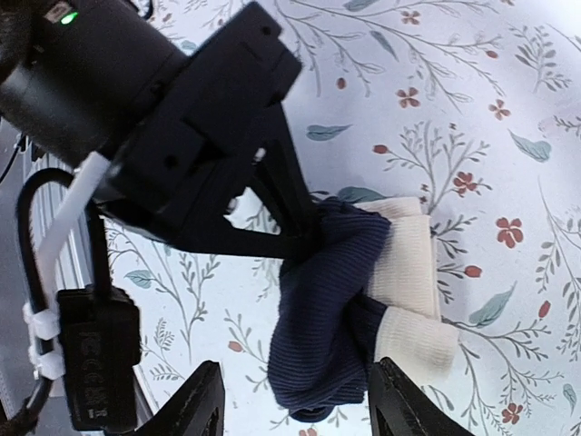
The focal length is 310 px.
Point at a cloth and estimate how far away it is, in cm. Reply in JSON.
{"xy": [320, 361], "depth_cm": 12.2}
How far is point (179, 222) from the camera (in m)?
0.084
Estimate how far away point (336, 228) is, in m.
0.136
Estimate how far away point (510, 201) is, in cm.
13.5
